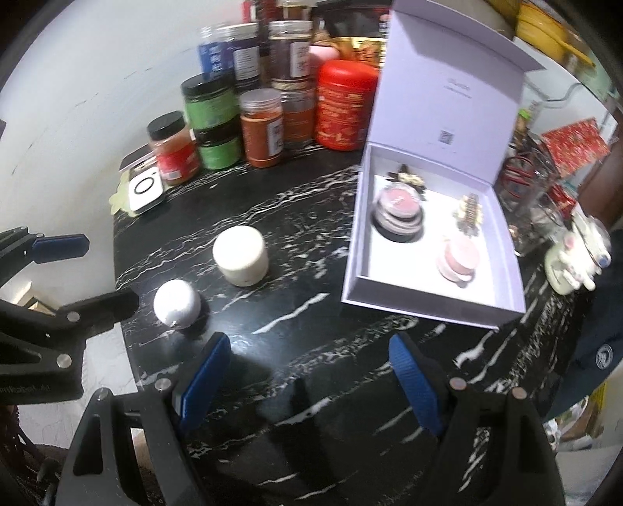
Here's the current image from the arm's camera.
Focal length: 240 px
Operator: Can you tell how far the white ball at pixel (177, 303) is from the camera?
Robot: 21.0 cm
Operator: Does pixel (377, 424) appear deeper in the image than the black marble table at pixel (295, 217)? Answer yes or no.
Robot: no
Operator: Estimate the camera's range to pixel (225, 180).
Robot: 34.3 cm
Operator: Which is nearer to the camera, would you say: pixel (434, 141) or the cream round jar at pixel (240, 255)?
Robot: the cream round jar at pixel (240, 255)
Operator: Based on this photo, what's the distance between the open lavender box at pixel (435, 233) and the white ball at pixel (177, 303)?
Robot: 33.9 cm
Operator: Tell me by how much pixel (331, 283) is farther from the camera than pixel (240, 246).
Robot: 3.9 cm
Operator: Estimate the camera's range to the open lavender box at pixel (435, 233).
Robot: 30.8 cm
